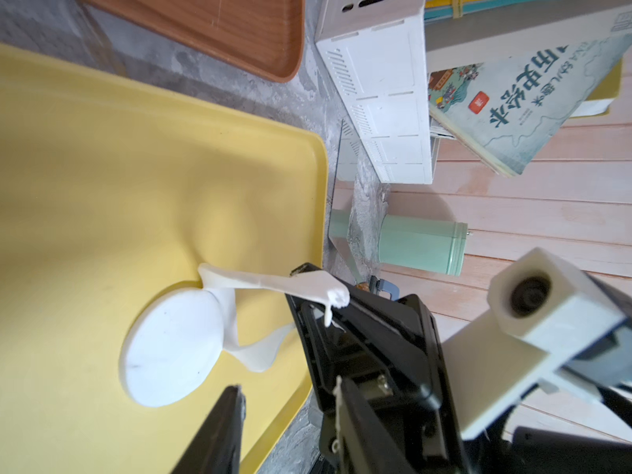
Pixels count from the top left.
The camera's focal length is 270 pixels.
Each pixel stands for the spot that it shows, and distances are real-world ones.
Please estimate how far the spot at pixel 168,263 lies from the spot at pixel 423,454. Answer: 15.3 cm.
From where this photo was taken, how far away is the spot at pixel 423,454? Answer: 12.7 cm.
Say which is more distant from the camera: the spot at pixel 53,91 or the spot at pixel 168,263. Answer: The spot at pixel 168,263.
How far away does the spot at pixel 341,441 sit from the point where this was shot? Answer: 8.8 cm.
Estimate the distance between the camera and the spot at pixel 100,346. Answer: 11.0 cm.
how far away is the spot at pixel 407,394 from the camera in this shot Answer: 13.1 cm.
